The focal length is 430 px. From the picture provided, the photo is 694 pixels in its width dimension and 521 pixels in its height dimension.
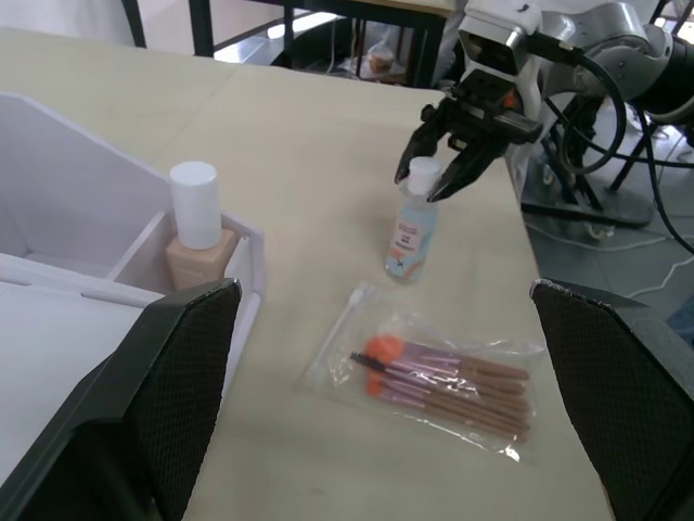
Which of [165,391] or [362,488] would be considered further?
[362,488]

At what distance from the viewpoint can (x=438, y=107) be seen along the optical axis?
0.333m

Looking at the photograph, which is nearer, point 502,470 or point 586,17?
point 502,470

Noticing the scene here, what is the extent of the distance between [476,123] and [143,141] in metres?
0.367

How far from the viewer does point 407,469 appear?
243mm

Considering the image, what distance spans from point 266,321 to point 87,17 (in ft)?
3.730

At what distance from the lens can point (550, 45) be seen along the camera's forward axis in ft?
0.874

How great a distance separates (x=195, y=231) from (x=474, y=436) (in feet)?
0.676

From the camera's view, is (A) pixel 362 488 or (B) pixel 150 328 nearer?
(B) pixel 150 328

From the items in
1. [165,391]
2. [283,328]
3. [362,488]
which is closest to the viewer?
[165,391]

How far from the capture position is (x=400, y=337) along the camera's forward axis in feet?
1.028

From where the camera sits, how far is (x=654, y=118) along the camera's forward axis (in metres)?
0.374

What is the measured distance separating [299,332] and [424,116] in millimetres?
196

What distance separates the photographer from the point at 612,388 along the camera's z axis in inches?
2.81

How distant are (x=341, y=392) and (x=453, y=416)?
0.239 ft

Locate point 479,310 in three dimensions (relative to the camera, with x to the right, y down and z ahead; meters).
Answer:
(0.108, 0.043, 0.340)

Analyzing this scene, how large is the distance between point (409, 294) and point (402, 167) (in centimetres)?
10.1

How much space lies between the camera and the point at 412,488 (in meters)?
0.236

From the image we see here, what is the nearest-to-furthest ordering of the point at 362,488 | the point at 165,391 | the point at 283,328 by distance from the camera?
the point at 165,391, the point at 362,488, the point at 283,328

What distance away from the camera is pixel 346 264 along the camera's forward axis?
14.43 inches

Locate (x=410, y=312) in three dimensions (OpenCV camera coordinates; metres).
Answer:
(0.051, 0.043, 0.332)

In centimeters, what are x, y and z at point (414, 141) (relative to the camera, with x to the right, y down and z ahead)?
(5.5, -9.0, 33.3)

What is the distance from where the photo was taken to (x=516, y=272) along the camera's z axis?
1.245 ft
